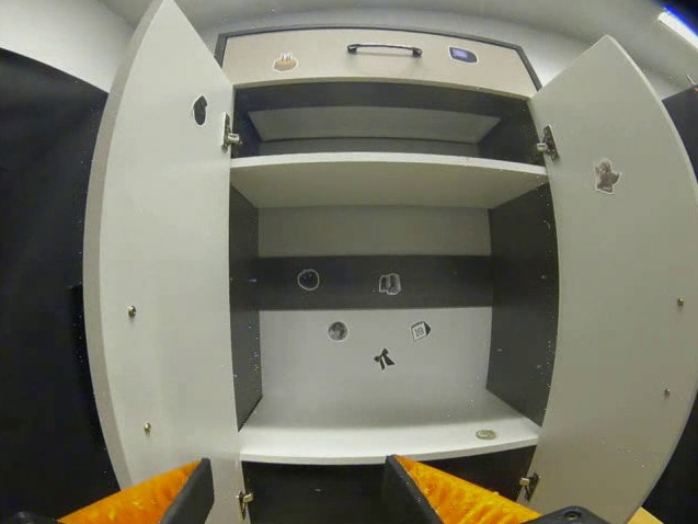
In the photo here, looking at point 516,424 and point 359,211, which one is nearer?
point 516,424

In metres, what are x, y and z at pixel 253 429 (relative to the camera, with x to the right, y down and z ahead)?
(-0.145, 0.297, 0.476)

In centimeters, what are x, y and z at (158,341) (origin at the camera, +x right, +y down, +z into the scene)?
(-14.5, 6.6, 23.2)

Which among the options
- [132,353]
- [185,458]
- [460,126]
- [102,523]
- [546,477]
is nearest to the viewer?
[102,523]

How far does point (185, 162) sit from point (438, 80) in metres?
0.413

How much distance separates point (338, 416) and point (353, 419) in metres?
0.030

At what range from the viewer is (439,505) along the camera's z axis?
9.1 cm

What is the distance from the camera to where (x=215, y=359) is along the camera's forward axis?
13.74 inches

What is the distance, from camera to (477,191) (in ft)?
1.923

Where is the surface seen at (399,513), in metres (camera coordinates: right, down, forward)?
(0.025, 0.111, 0.104)

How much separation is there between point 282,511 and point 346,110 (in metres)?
0.816

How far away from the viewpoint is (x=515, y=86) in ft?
1.592

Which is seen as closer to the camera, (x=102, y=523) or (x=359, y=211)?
(x=102, y=523)

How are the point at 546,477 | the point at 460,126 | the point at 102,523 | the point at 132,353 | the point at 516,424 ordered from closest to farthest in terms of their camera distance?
the point at 102,523
the point at 132,353
the point at 546,477
the point at 516,424
the point at 460,126

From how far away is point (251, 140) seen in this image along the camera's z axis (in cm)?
58.1

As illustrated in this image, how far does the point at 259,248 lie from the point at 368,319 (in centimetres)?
27.1

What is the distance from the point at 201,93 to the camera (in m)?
0.332

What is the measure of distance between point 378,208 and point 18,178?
2.898ft

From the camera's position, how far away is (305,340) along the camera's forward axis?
0.670 m

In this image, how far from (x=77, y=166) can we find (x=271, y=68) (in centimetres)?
72.4

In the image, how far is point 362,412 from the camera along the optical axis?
1.885ft

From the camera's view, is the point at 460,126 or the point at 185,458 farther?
the point at 460,126

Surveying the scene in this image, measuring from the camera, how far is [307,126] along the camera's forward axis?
2.102ft
